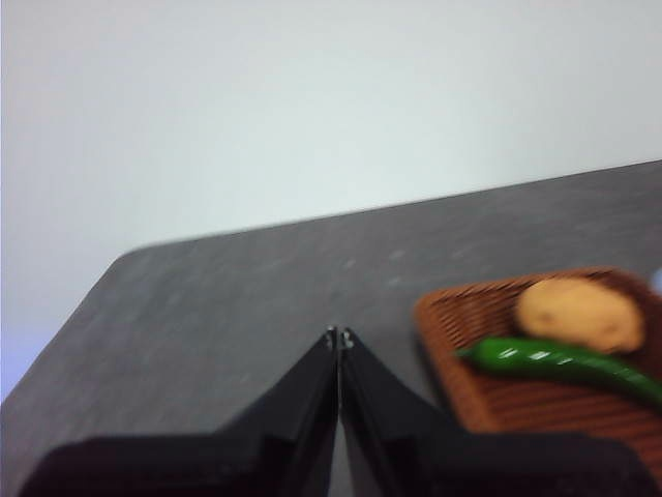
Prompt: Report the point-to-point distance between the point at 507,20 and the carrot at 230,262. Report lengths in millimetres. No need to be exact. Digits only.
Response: Can't see any carrot

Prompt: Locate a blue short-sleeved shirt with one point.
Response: Not in this picture

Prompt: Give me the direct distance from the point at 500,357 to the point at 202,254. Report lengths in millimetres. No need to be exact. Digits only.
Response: 505

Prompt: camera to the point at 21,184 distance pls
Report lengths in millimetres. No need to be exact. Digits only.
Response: 716

